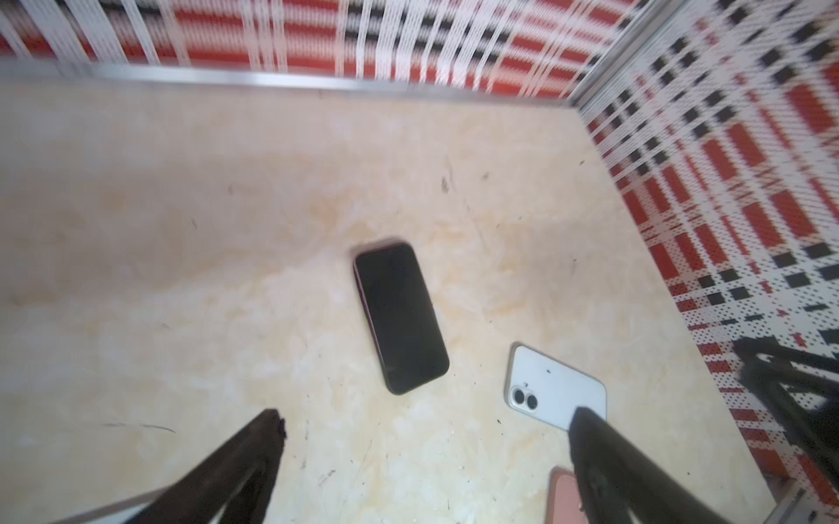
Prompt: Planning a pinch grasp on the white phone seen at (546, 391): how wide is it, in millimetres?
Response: 73 mm

